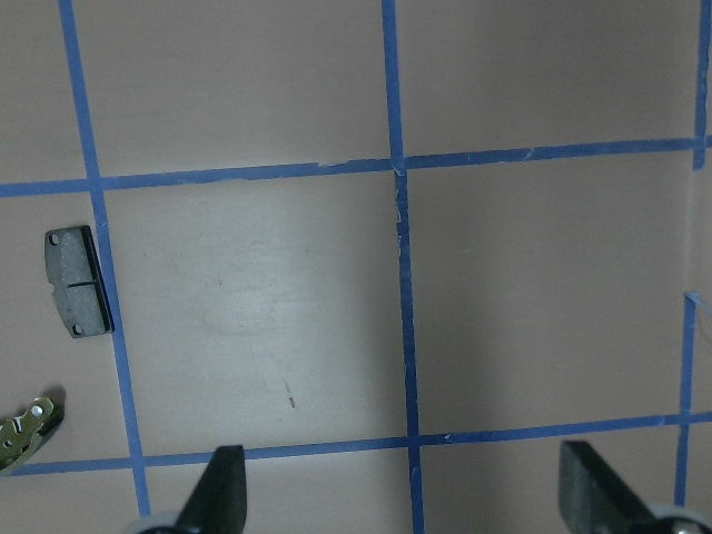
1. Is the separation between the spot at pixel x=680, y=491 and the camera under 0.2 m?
no
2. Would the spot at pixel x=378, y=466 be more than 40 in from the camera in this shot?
no
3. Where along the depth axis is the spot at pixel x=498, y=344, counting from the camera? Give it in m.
0.438 m
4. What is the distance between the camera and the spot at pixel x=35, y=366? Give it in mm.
431 mm
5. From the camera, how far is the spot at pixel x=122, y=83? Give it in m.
0.393 m
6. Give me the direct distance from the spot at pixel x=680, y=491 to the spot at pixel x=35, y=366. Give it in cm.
57.8 cm
